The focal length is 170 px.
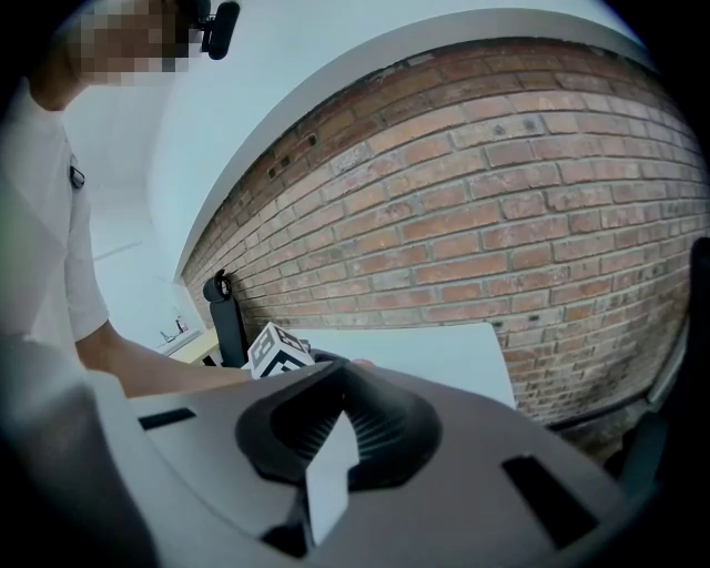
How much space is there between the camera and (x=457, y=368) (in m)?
0.290

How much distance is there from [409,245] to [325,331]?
450 millimetres

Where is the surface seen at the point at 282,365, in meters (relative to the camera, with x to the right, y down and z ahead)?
(-0.096, 0.112, 0.203)

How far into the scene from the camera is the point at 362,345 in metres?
0.488

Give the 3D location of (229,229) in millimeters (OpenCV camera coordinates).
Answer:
(-620, -266, 704)

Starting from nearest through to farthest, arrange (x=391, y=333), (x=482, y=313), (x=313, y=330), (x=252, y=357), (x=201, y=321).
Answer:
(x=252, y=357) → (x=482, y=313) → (x=391, y=333) → (x=313, y=330) → (x=201, y=321)

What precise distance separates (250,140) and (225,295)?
0.704m

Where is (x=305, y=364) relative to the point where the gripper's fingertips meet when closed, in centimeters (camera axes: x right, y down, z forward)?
(-5.9, 6.1, 10.8)

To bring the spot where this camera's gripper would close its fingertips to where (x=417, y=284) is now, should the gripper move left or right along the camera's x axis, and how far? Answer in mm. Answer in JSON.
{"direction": "right", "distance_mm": 177}

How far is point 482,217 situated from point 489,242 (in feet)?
0.191

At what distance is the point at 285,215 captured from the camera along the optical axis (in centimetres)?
52.8

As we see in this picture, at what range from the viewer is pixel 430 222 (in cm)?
35.8

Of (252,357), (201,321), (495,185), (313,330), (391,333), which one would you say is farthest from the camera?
(201,321)

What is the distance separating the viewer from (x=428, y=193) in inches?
13.21

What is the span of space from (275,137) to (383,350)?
2.255 feet

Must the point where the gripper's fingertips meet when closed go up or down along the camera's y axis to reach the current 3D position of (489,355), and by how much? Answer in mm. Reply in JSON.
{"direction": "down", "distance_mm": 101}

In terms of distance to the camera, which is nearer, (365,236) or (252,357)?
(252,357)

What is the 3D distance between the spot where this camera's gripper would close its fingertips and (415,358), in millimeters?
329

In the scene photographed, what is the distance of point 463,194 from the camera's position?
11.97 inches

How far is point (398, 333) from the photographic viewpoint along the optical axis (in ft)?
1.580

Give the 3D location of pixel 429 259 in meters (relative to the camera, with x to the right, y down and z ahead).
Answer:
(0.188, -0.058, 0.390)

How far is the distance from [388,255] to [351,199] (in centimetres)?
18.1

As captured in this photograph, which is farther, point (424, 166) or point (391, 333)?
point (391, 333)

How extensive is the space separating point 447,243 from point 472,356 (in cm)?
26.1

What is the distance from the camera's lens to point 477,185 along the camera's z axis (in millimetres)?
283

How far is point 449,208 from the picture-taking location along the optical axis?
12.90 inches

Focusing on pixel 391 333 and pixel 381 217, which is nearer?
pixel 381 217
